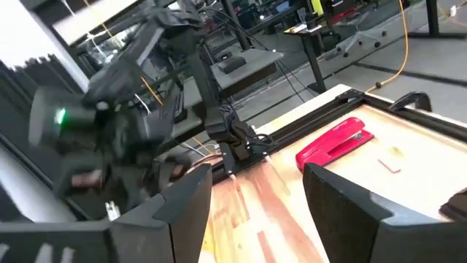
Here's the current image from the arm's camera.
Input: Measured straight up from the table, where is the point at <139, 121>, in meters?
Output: 0.299
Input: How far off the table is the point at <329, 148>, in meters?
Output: 0.030
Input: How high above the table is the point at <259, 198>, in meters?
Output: 0.000
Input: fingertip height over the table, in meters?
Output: 0.298
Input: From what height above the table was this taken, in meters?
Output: 0.363
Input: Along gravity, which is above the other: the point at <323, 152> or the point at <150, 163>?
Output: point at <150, 163>
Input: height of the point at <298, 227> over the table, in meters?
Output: 0.000
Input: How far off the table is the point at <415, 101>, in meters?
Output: 0.019
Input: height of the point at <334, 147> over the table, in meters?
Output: 0.028
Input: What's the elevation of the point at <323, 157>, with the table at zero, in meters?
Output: 0.022
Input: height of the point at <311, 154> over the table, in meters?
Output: 0.040
